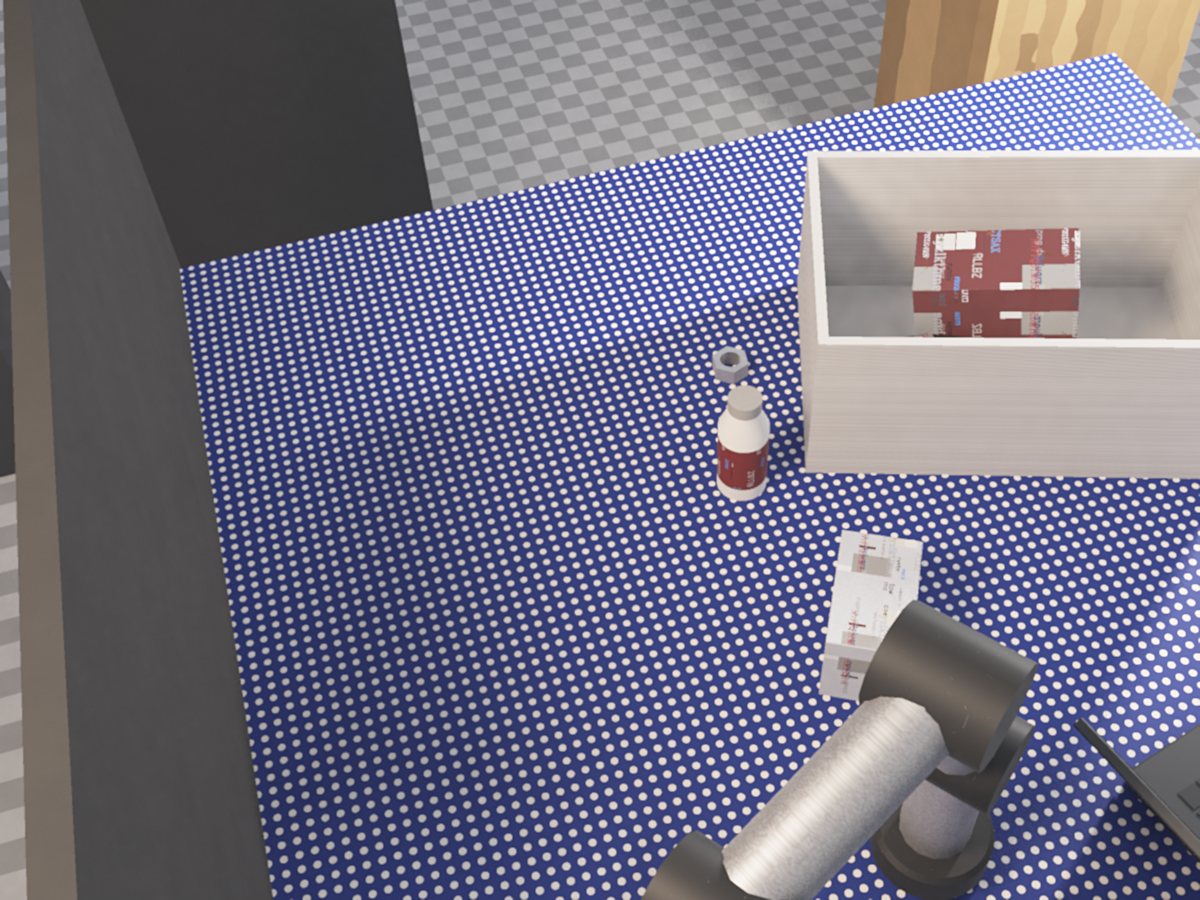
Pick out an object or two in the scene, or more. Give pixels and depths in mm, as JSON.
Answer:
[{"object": "nut", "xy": [730, 358], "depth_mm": 1375}]

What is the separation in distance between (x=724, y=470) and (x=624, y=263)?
1.103ft

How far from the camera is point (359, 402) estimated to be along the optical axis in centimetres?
137.2

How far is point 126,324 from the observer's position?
3.482 ft

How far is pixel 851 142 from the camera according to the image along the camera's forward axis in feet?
5.251

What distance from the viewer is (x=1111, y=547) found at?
1.213 meters

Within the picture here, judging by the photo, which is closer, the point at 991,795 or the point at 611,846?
the point at 991,795

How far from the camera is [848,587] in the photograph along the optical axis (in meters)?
1.104

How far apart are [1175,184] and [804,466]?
17.69 inches

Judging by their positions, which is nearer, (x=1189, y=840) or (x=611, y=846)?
(x=1189, y=840)

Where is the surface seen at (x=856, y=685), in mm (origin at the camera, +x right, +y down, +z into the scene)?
(207, 190, 1109)

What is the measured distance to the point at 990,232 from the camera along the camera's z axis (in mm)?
1271

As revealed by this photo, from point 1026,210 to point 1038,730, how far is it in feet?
1.729

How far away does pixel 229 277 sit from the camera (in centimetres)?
150.3

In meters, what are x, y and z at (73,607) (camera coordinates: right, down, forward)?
(-0.260, 0.078, 0.678)

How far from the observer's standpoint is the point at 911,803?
0.974m

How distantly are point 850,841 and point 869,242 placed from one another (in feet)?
2.630

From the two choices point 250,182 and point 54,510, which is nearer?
point 54,510
